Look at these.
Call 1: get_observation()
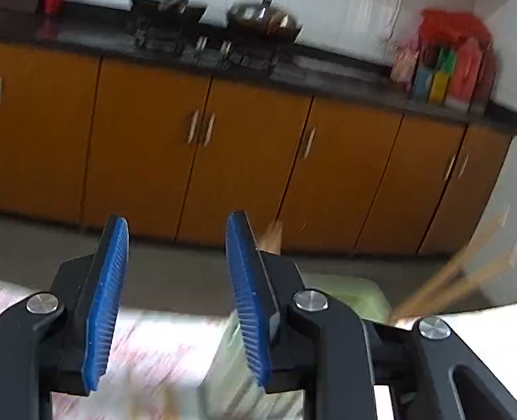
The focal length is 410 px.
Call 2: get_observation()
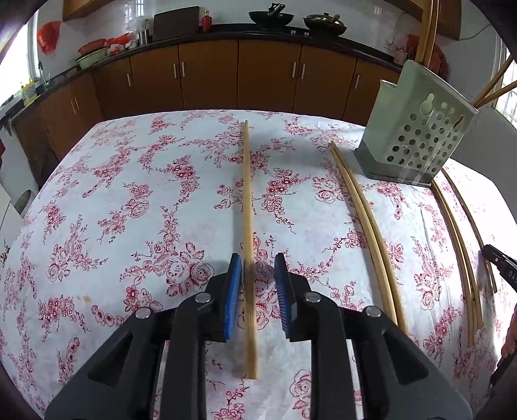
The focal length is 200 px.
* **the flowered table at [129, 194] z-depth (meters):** 0.16
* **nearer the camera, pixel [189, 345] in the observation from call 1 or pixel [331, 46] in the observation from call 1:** pixel [189, 345] in the observation from call 1
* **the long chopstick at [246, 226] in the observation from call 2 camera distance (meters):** 0.15
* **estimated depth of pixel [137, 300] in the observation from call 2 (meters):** 0.10
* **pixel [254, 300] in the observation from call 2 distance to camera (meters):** 0.11
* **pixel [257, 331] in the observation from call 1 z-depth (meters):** 0.08
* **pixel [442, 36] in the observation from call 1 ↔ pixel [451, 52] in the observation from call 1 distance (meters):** 0.09
